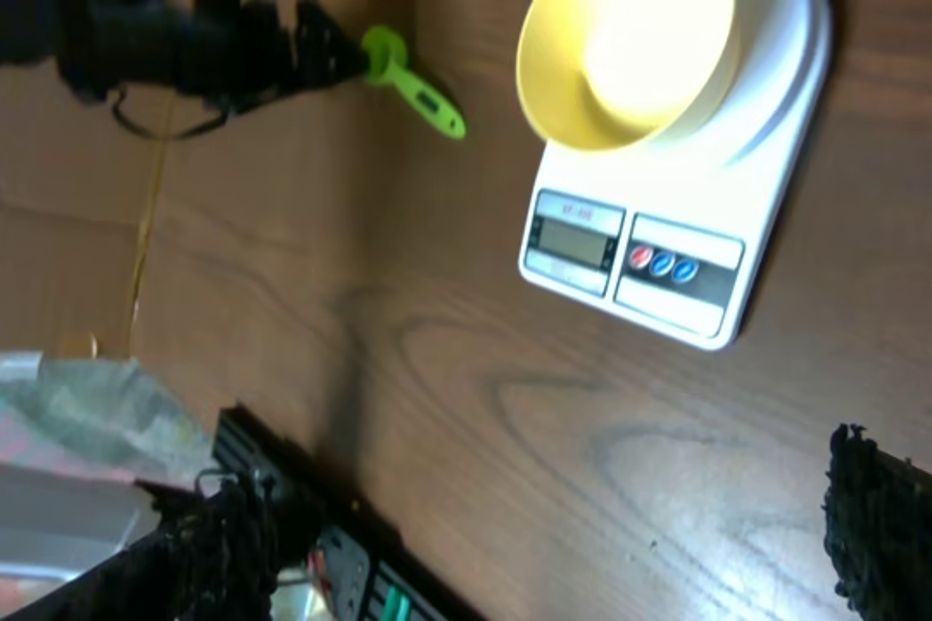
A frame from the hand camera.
Once the photo is flipped left to right, which side of the frame holds the bowl at (627, 61), right or left?
left
If the camera wanted to lean toward the bowl at (627, 61), which way would it lean, right or left?
right
